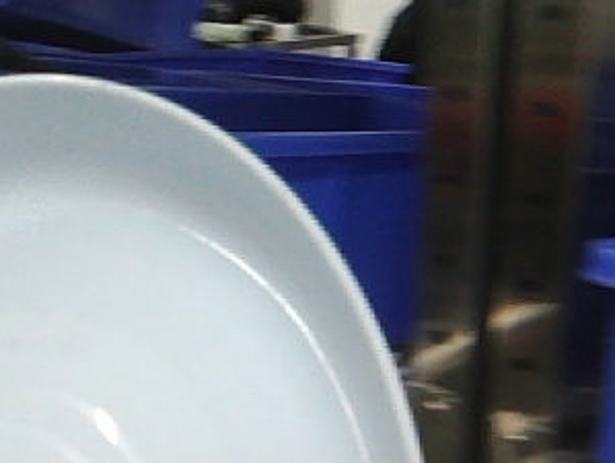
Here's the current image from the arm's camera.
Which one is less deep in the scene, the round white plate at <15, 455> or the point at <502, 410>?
the round white plate at <15, 455>
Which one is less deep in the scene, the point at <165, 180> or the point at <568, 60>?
the point at <165, 180>
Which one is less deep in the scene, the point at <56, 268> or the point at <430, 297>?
the point at <56, 268>
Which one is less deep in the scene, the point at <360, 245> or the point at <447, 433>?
the point at <447, 433>
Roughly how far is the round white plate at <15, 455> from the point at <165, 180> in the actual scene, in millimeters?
roughly 62 mm
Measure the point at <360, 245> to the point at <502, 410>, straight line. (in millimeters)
roughly 180 mm
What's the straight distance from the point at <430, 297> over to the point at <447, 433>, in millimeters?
roughly 85 mm
